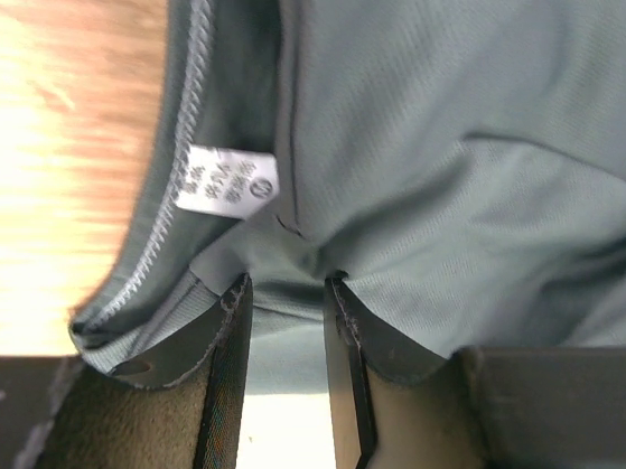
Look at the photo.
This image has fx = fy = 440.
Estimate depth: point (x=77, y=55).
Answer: 10.1 centimeters
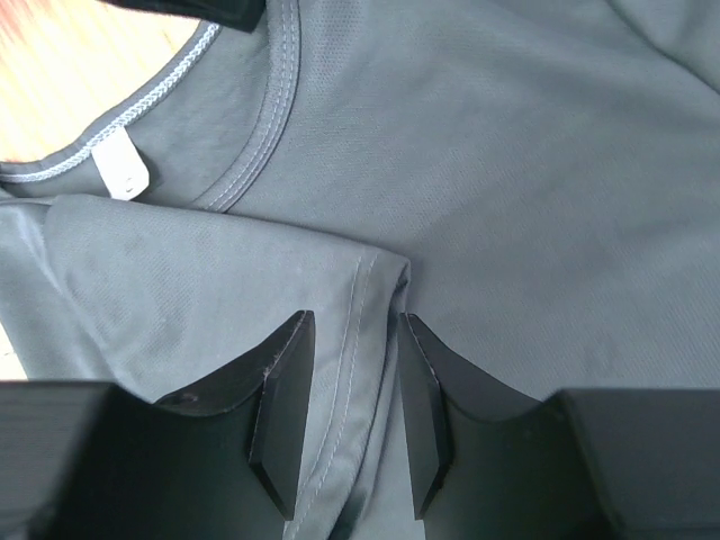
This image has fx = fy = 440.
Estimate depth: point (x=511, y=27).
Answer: 15.2 centimeters
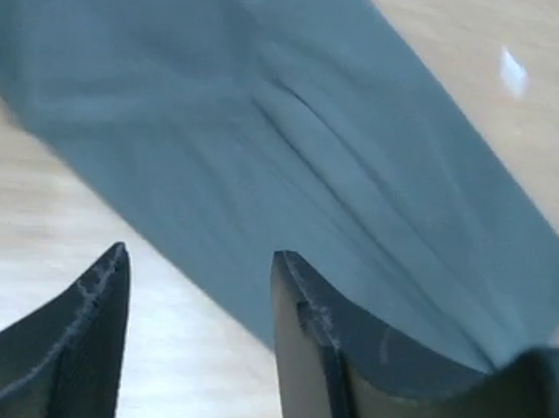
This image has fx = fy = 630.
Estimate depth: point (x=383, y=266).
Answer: 45.3 centimeters
